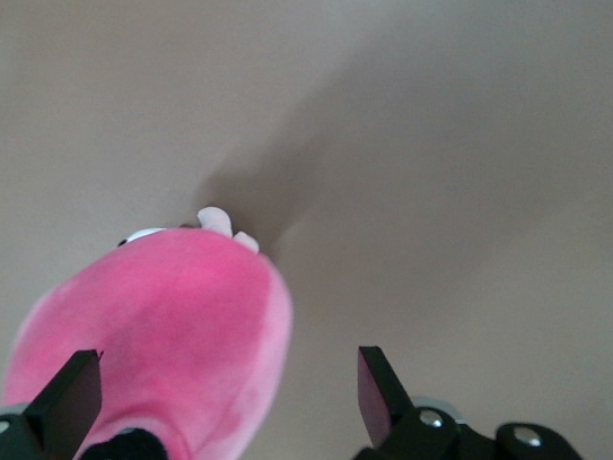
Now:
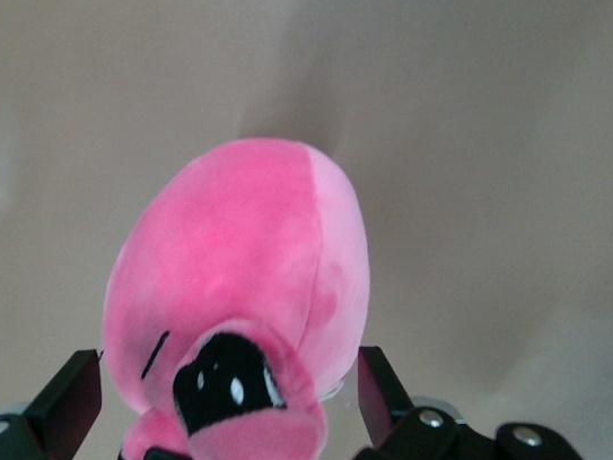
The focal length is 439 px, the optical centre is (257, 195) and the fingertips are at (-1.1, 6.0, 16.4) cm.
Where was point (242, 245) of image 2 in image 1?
[185, 347]
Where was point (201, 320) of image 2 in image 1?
[126, 401]
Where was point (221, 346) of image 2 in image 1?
[138, 442]
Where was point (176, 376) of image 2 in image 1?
[86, 452]
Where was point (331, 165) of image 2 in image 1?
[284, 297]
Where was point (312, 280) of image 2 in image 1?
[229, 400]
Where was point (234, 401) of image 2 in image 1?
out of view
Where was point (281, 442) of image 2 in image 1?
out of view
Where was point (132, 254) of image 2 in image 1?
[82, 299]
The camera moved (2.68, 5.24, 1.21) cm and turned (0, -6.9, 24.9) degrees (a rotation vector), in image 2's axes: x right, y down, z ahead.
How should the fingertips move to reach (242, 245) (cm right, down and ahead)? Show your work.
Match in image 1: (185, 347)
Lens distortion: small
Without the rotation = (185, 347) rotated by (0, 6.9, -24.9) degrees = (307, 351)
Disparity in y = 351 - 245 = 106 px
Pixels from centre = 351 - 195 = 156 px
Depth = (focal length * move down - pixels from centre * move ahead) / disparity = (439 * 5.24 - 156 * 1.21) / 106 = (2300.36 - 188.76) / 106 = 2111.6 / 106 = 19.9 cm
Right of the camera = (x - centre x) * depth / focal length = (242 - 257) * 19.9 / 439 = -0.7 cm
Down from the camera = (y - centre y) * depth / focal length = (245 - 195) * 19.9 / 439 = 2.3 cm
From the fingertips = (right, down, depth) - fingertips = (-0.7, 2.3, 19.9) - (-1.1, 6.0, 16.4) = (0.4, -3.7, 3.5) cm
Between the fingers? no
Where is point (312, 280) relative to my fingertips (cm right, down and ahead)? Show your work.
Match in image 1: (229, 400)
Lens distortion: small
Without the rotation = (229, 400) rotated by (0, 6.9, -24.9) degrees = (370, 384)
Disparity in y = 384 - 280 = 104 px
Pixels from centre = 384 - 195 = 189 px
Depth = (focal length * move down - pixels from centre * move ahead) / disparity = (439 * 5.24 - 189 * 1.21) / 104 = (2300.36 - 228.69) / 104 = 2071.67 / 104 = 19.9 cm
Right of the camera = (x - centre x) * depth / focal length = (312 - 257) * 19.9 / 439 = 2.5 cm
Down from the camera = (y - centre y) * depth / focal length = (280 - 195) * 19.9 / 439 = 3.9 cm
From the fingertips = (right, down, depth) - fingertips = (2.5, 3.9, 19.9) - (-1.1, 6.0, 16.4) = (3.6, -2.1, 3.5) cm
Between the fingers? no
